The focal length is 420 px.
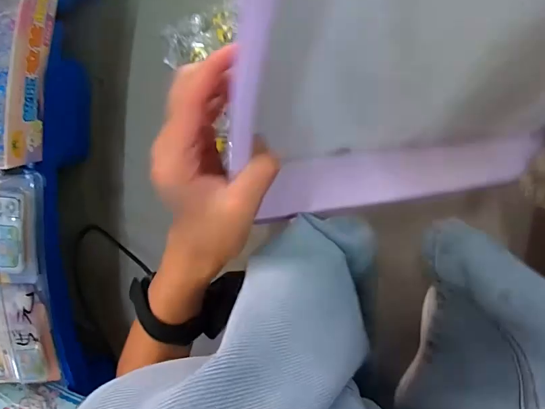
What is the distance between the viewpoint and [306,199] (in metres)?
0.298

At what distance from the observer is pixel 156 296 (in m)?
0.291

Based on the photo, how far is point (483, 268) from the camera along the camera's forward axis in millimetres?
257

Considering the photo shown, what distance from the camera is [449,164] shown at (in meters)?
0.323

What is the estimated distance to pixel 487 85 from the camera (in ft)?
0.830

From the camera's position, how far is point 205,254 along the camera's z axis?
0.816 feet

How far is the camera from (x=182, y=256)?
0.255 m
